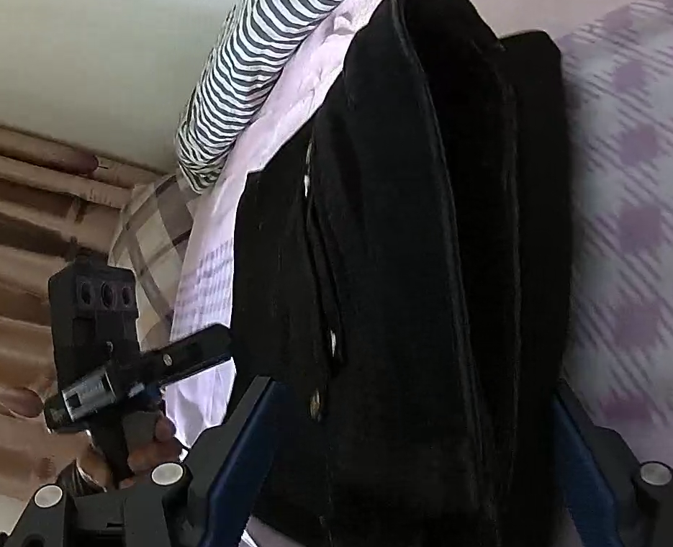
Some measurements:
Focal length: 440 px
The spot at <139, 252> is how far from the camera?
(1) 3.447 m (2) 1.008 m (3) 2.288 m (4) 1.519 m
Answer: (2)
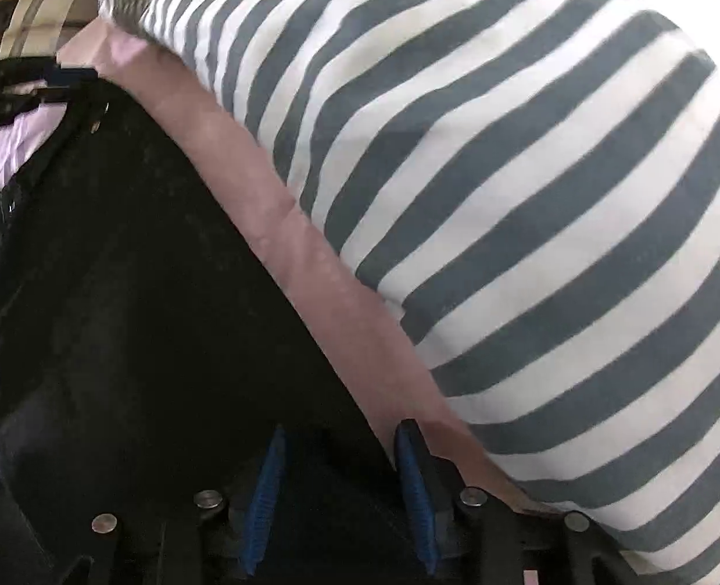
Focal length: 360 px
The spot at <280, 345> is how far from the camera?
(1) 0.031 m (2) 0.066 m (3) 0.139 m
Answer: (3)
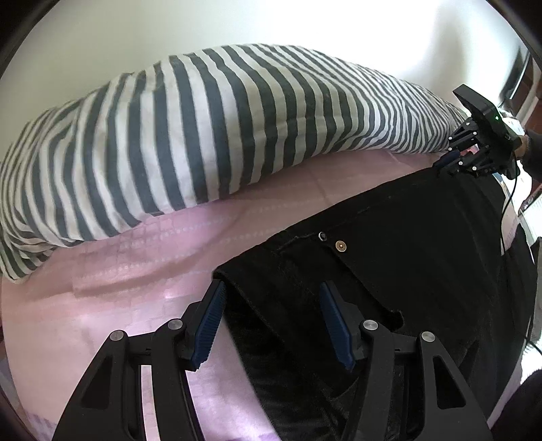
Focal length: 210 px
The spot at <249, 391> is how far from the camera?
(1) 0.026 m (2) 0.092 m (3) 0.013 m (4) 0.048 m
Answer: (2)
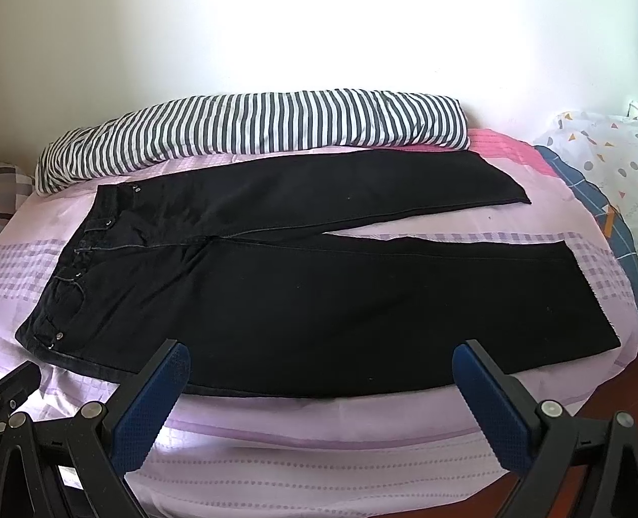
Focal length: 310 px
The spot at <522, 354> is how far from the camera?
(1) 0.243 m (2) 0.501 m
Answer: (1)
